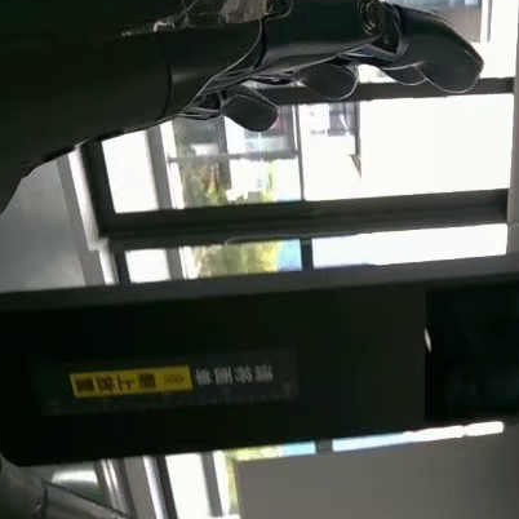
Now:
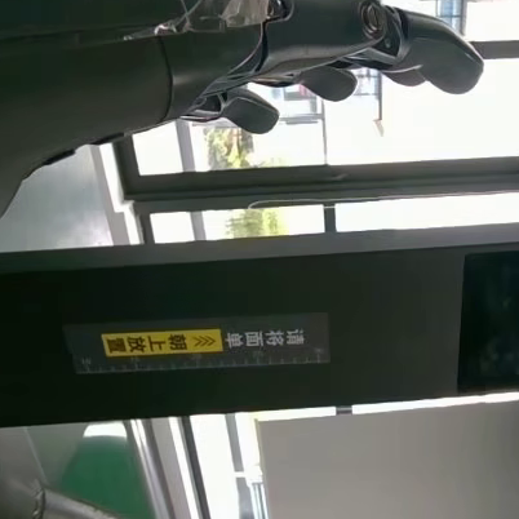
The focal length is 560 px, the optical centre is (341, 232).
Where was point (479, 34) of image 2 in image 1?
hidden
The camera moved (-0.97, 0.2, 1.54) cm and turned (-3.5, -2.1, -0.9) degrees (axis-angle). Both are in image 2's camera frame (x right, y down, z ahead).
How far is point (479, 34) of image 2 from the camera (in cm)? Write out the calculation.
In image 1: hidden, so can't triangulate
Estimated depth ≈ 259.3 cm
